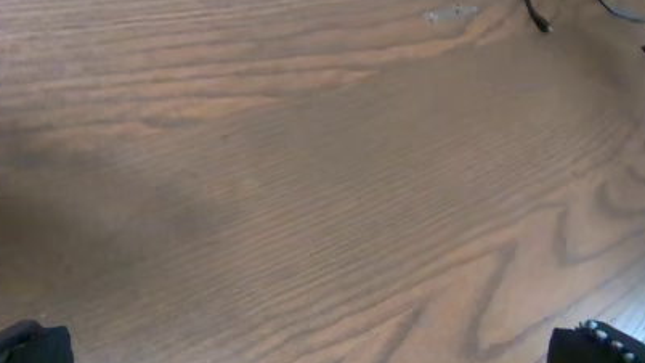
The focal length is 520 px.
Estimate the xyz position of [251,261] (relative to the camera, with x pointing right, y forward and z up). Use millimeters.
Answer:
(-45, 327, -49)

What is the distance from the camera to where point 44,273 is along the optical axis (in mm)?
274

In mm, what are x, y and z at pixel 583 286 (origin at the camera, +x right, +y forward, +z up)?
(219, 443, -88)

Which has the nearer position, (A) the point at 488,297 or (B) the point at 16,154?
(B) the point at 16,154

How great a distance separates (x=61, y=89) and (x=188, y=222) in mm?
116

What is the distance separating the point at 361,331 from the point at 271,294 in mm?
64

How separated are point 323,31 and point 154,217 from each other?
0.225 metres

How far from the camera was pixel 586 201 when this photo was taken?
0.495 meters

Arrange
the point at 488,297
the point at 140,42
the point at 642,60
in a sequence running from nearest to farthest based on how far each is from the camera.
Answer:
the point at 140,42
the point at 488,297
the point at 642,60

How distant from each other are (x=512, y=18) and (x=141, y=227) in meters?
0.474

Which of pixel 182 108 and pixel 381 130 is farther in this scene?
pixel 381 130

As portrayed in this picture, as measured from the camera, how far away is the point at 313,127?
394 millimetres

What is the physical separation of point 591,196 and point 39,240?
1.532 ft

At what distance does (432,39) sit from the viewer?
0.505 meters

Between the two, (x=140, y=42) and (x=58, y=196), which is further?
(x=140, y=42)

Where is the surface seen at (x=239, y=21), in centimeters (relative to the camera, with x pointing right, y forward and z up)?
(-6.6, 41.0, 12.7)

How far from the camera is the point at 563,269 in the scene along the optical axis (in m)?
0.442

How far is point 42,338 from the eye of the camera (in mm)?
84

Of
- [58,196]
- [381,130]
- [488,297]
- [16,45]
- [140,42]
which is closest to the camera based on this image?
[58,196]

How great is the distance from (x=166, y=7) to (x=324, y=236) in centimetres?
20.8

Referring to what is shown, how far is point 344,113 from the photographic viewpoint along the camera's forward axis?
1.360 feet

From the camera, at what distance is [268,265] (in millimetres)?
330

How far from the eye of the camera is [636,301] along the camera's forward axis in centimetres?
46.3
